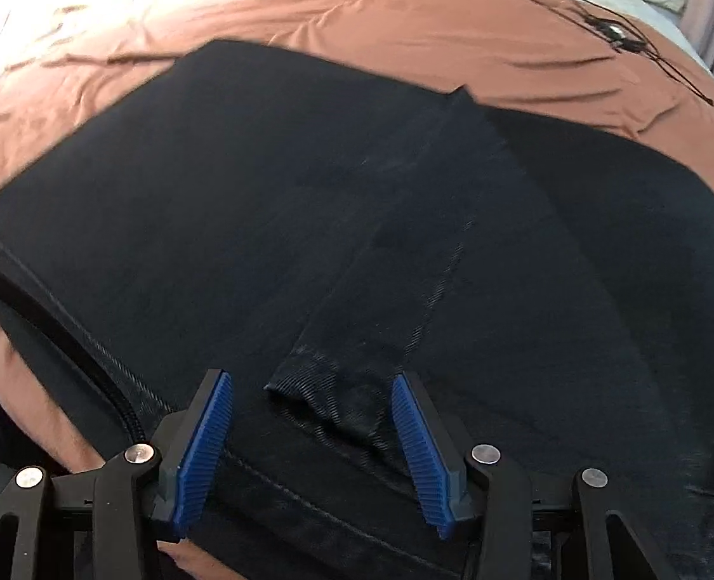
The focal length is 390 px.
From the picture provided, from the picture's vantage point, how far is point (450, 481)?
0.07 m

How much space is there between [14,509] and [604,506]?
0.11 m

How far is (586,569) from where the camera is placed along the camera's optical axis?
45mm

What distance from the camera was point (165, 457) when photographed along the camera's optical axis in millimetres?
70

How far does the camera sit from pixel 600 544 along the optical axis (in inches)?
1.93

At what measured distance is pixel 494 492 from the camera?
0.214ft

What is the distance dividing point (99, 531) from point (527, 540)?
71 mm

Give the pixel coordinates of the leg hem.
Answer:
[334, 397]

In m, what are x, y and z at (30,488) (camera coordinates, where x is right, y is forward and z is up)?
(-0.062, 0.051, -0.040)

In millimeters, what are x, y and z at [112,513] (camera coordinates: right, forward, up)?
(-41, 51, -39)

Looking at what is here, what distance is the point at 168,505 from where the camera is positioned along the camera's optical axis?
60mm

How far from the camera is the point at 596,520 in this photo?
0.05 m

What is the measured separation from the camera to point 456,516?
63 mm
